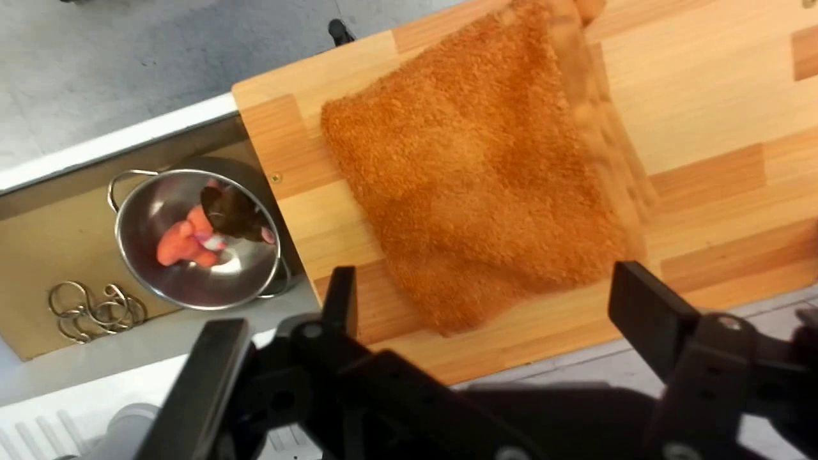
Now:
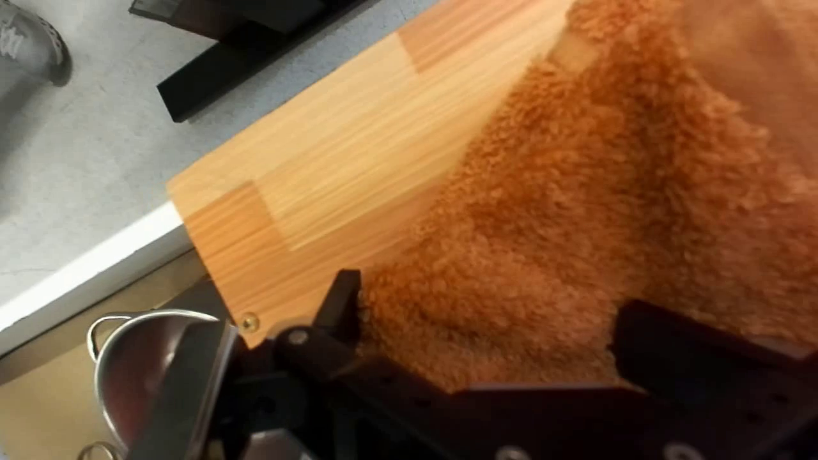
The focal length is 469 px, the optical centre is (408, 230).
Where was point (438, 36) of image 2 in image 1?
[411, 37]
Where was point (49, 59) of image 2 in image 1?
out of view
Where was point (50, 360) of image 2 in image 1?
[25, 209]
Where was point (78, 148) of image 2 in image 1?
out of view
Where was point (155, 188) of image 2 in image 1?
[24, 65]
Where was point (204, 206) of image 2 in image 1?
[256, 104]
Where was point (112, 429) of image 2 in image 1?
[122, 255]
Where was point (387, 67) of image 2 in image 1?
[382, 46]
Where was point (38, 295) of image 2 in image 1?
[90, 148]
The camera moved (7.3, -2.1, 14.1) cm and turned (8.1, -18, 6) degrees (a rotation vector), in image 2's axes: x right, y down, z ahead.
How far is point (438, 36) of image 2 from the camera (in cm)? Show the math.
Match in image 1: (411, 37)
Lens distortion: small
With the camera's turn undone = (411, 37) rotated by (-8.1, 18, -6) degrees = (543, 97)
Shift in x = 543 − 438 = 105 px
Pixels from centre = 543 − 408 = 135 px
Depth = (focal length × move right − pixels from centre × move ahead) ÷ shift = (469 × 7.3 − 135 × 14.1) ÷ 105 = (3423.7 − 1903.5) ÷ 105 = 1520.2 ÷ 105 = 14.5 cm
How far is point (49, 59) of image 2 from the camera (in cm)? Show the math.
Match in image 1: out of view, so can't triangulate
Depth ≈ 86.0 cm
